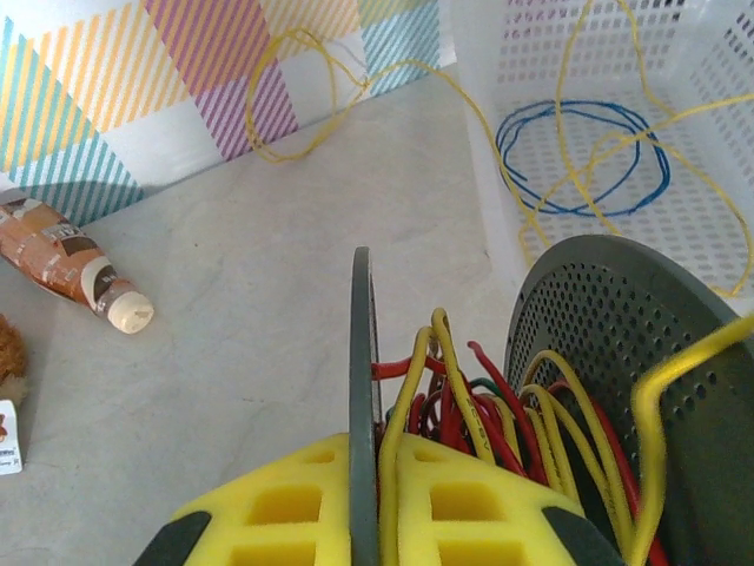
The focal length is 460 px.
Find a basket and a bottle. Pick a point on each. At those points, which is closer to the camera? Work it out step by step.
Basket: pixel (698, 41), depth ≈ 42.5 cm
Bottle: pixel (51, 250), depth ≈ 37.8 cm
Depths: 37.8 < 42.5
Closer: bottle
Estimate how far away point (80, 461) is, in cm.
34.1
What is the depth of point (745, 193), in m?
0.387
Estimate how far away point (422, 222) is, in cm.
41.7
